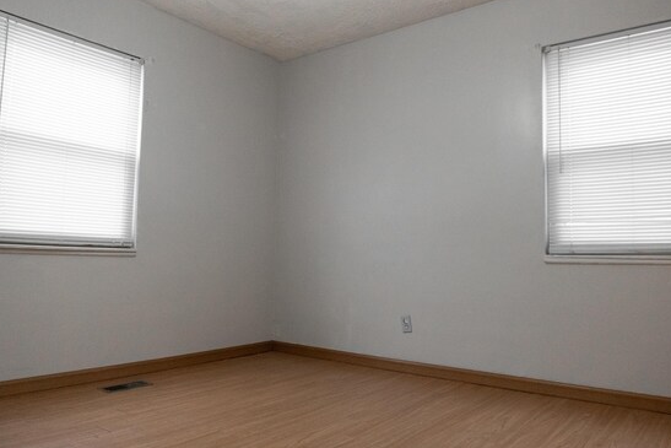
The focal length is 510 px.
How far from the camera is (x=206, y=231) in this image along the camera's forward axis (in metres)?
4.68

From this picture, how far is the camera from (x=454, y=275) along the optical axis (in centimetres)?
406

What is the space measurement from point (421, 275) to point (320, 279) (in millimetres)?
1116

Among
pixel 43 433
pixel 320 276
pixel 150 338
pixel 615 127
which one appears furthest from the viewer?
pixel 320 276

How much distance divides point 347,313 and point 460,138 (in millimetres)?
1875

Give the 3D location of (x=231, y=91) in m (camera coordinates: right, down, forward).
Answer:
(-1.01, -1.29, 4.95)

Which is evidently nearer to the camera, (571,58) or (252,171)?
(571,58)

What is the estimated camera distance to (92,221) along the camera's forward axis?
12.8 ft

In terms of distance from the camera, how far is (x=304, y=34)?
15.6ft

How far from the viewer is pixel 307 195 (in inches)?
203

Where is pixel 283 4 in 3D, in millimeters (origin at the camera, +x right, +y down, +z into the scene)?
(-422, -1805, 4162)

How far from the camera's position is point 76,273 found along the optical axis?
3766 mm

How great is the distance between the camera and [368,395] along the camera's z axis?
11.5 feet

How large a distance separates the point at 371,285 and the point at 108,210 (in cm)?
225

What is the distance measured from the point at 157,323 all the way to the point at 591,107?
372 centimetres

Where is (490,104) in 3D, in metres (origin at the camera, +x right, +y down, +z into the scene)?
(1.22, -0.94, 3.96)

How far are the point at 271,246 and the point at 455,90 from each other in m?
2.42

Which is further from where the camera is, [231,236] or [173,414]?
[231,236]

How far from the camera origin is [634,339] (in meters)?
3.23

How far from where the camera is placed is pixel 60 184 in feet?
12.2

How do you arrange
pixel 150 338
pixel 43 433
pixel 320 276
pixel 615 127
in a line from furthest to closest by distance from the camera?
pixel 320 276 → pixel 150 338 → pixel 615 127 → pixel 43 433

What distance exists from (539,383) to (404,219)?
1659mm

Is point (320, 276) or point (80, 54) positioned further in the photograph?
point (320, 276)
